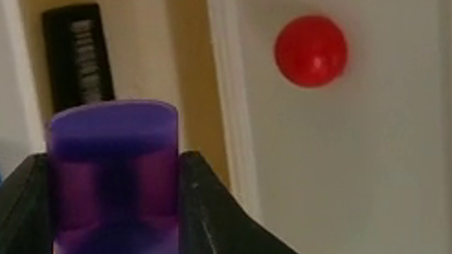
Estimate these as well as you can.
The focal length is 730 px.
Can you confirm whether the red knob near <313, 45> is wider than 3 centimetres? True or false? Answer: False
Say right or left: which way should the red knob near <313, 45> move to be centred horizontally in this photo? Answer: left
